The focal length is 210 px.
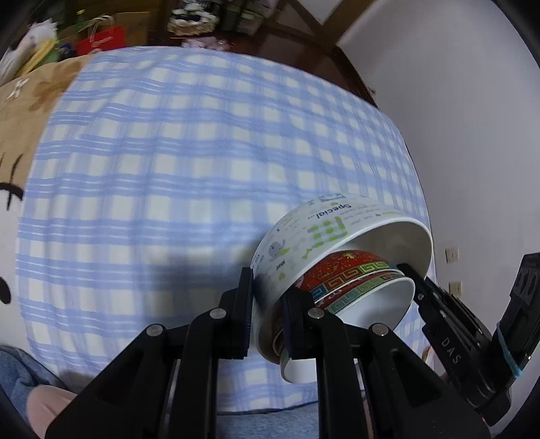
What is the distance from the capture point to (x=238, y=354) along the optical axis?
6.4cm

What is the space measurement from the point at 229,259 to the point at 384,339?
19.9 centimetres

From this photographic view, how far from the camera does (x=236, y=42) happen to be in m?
1.010

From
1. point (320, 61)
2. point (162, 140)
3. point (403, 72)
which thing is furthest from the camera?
point (320, 61)

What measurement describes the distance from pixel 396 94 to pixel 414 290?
63.55 inches

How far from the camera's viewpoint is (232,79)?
0.303 m

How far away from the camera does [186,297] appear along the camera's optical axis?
20.8cm

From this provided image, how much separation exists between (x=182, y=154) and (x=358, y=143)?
13.44 inches

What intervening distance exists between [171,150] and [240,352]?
25.2 centimetres

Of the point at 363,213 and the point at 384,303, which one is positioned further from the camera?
the point at 384,303

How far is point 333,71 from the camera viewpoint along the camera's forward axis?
1.427 metres

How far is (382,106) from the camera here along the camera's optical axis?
124.0 cm

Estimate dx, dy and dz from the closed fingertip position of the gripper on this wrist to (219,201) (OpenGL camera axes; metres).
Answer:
(-0.058, 0.058, -0.119)

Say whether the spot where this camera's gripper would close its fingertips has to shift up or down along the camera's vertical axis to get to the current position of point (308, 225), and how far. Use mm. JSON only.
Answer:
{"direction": "up", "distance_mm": 32}

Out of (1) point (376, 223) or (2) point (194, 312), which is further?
(2) point (194, 312)

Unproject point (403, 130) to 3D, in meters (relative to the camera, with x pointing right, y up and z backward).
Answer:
(0.946, 0.621, -1.119)

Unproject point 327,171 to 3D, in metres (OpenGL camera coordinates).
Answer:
(0.099, 0.079, -0.322)

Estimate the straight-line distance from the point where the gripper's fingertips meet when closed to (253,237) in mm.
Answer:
126

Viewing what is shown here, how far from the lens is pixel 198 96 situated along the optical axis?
0.893ft

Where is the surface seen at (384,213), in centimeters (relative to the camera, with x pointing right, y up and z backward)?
(6.1, 0.4, -9.6)

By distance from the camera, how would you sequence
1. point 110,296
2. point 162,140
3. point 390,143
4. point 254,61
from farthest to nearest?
1. point 390,143
2. point 254,61
3. point 162,140
4. point 110,296

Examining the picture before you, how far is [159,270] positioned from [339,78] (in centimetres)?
190.4

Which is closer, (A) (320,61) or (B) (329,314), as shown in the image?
(B) (329,314)

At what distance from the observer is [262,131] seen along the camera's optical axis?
29.8cm

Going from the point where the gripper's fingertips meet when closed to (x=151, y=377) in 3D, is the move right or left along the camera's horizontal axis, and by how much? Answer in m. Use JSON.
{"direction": "left", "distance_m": 0.034}

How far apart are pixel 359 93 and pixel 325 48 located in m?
0.700

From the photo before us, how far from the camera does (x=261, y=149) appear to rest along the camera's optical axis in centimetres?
28.8
